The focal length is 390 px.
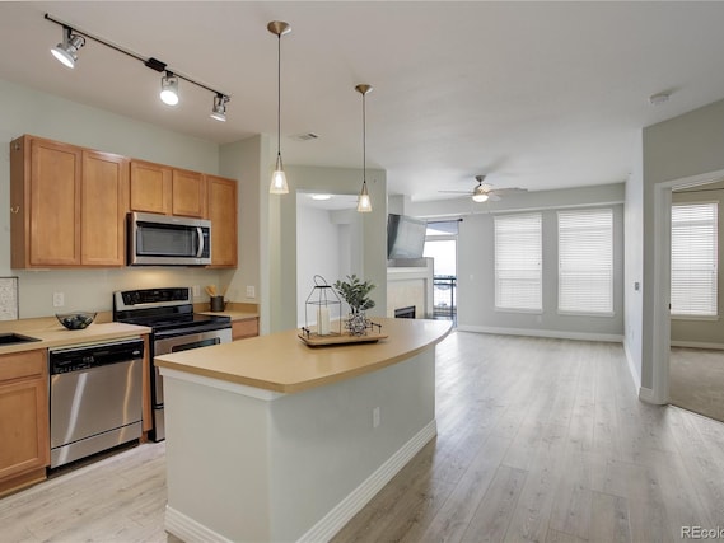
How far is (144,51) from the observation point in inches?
98.0

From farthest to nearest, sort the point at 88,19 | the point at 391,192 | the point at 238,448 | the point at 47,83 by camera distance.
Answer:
the point at 391,192 > the point at 47,83 > the point at 88,19 > the point at 238,448

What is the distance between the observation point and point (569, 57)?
2.65 m

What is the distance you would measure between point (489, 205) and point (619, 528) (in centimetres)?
650

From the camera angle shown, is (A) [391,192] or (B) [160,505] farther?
(A) [391,192]

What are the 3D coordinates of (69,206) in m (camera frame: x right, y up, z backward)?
(-2.22, 0.49, -2.94)

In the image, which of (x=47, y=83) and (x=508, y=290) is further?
(x=508, y=290)

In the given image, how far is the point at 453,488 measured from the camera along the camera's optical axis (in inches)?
98.3

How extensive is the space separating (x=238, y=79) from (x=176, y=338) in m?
2.09

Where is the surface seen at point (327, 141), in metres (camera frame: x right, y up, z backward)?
(-0.38, 1.43, -4.31)

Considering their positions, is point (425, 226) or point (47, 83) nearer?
point (47, 83)

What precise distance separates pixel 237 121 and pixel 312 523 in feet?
10.8

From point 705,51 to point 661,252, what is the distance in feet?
6.53

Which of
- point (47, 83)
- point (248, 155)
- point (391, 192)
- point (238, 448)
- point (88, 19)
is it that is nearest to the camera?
point (238, 448)

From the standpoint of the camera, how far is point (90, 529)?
2.09m

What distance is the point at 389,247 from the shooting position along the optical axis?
6.64m

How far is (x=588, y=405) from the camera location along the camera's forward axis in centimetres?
403

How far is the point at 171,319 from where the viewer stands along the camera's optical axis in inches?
142

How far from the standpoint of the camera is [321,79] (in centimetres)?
289

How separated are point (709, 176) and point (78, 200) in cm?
532

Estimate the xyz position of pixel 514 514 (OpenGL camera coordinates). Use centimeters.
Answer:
(87, -139, -226)

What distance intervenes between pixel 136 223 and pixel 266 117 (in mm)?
1468

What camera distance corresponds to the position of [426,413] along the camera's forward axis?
10.5 feet
